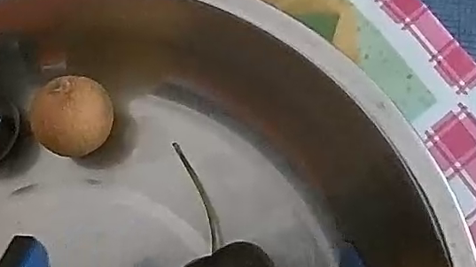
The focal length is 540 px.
Which way should the small brown fruit at 71,110 slide to reach the nearer side edge of the photo, right or left?

Left.

If you swept your gaze across the photo from one side edge to the other, which edge, right or left, should you start from to reach the small brown fruit at 71,110 as early as possible?

Left.

